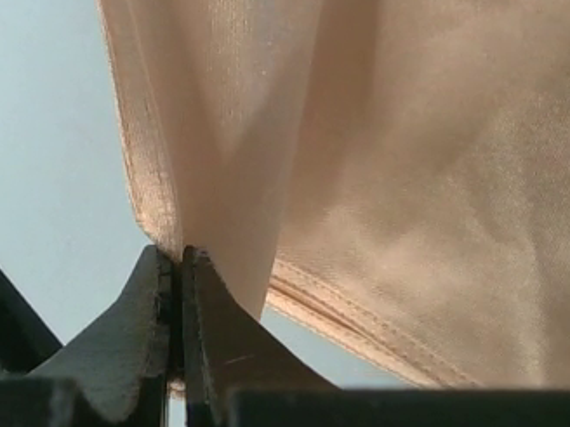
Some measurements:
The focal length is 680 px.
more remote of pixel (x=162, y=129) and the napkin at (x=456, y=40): the napkin at (x=456, y=40)
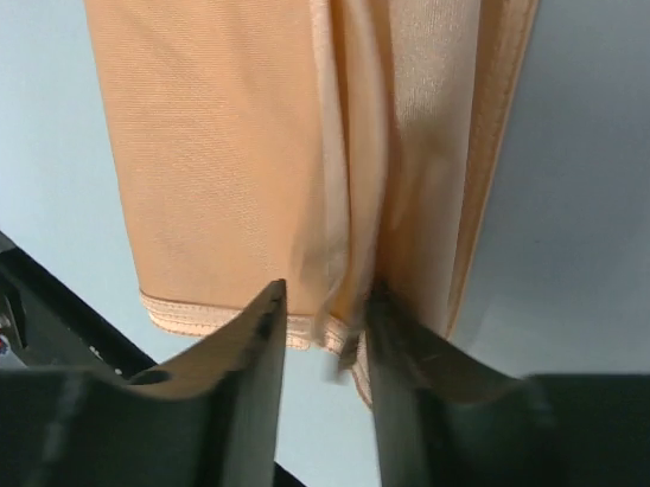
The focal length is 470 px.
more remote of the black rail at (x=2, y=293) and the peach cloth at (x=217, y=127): the black rail
